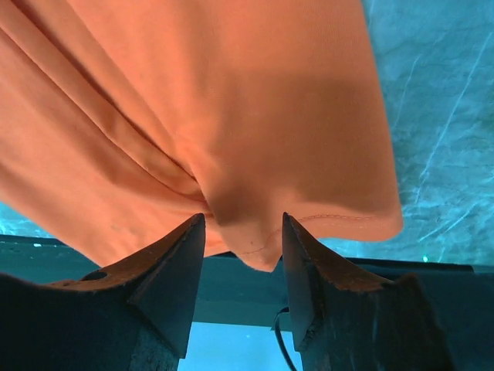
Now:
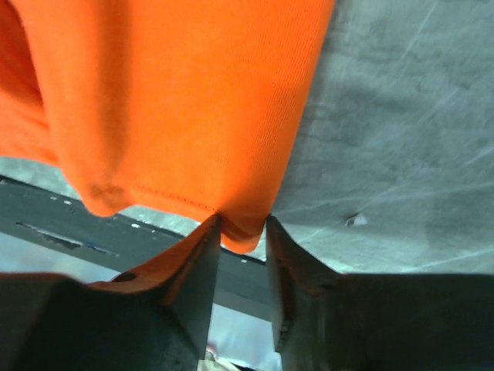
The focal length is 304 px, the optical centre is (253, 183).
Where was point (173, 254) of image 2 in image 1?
on the gripper
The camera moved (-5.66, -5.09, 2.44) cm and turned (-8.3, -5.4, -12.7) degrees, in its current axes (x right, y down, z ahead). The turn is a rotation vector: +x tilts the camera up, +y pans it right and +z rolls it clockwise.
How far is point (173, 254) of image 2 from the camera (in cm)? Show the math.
In image 1: it moves with the camera, so can't triangulate
Depth by eye ≈ 9.4 cm
